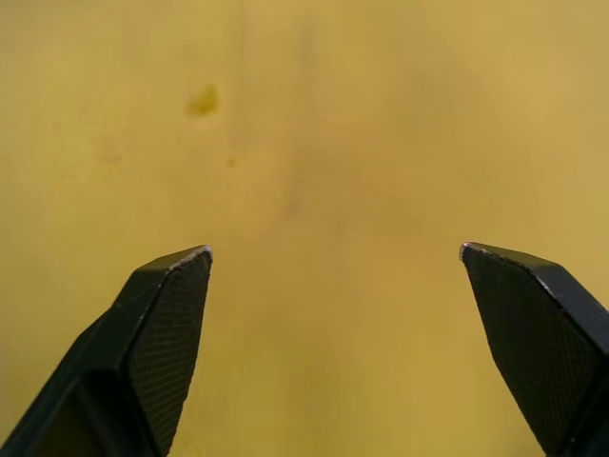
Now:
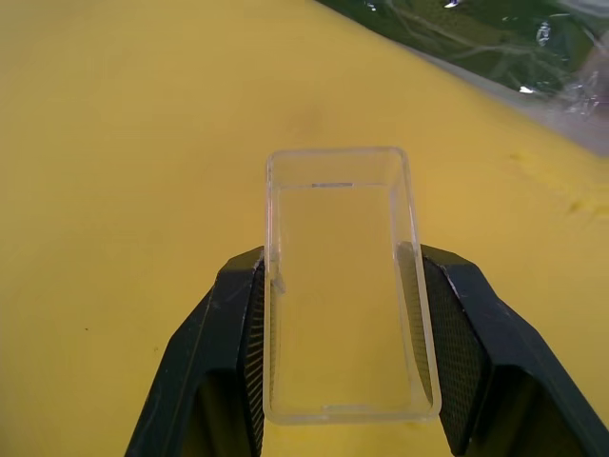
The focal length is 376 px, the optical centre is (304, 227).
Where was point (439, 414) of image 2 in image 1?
on the gripper
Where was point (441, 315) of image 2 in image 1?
on the gripper
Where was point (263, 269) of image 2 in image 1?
on the gripper
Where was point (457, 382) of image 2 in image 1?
on the gripper
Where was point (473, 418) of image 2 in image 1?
on the gripper
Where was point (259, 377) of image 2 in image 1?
on the gripper
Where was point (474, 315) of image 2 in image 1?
on the gripper
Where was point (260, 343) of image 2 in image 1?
on the gripper
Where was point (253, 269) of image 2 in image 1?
on the gripper
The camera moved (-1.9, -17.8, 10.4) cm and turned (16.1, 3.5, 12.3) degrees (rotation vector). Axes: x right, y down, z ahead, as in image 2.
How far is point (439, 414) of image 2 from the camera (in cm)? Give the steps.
Match in image 1: it moves with the camera, so can't triangulate
Depth by eye ≈ 7.2 cm
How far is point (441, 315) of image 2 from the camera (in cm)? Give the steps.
Match in image 1: it moves with the camera, so can't triangulate
Depth by eye ≈ 7.4 cm
